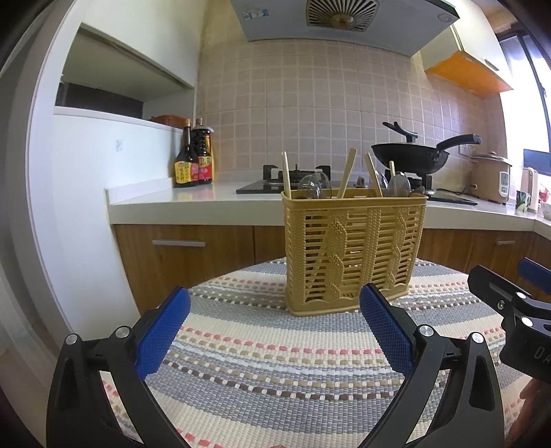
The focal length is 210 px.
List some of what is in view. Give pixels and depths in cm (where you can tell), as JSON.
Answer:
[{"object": "white counter", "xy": [193, 200], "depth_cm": 42.3}, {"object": "striped woven mat", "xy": [275, 361], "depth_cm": 18.4}, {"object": "tan plastic utensil basket", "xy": [354, 251], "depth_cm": 22.7}, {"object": "black wok", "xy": [413, 155], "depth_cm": 53.6}, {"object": "rice cooker", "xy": [490, 175]}]

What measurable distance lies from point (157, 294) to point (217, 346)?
41.0 cm

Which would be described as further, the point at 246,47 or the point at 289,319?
the point at 246,47

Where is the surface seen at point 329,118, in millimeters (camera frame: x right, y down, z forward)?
(252, -514, 866)

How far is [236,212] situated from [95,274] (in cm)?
40.5

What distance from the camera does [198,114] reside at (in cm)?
90.0

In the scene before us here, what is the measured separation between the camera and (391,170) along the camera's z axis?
0.924 feet

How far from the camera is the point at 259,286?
0.32 meters

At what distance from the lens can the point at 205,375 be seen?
164 millimetres

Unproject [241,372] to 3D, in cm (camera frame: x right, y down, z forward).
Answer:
(-3.3, 13.9, 17.1)

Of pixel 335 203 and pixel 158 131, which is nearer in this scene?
pixel 335 203

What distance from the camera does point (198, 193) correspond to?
0.53 metres

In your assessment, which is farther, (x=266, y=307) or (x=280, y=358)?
(x=266, y=307)

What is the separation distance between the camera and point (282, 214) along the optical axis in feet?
1.30

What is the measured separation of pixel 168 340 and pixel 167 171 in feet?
2.62

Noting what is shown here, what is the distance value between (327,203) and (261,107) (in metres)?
0.87

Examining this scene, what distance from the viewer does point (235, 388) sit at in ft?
0.50

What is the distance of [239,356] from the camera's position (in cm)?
19.0
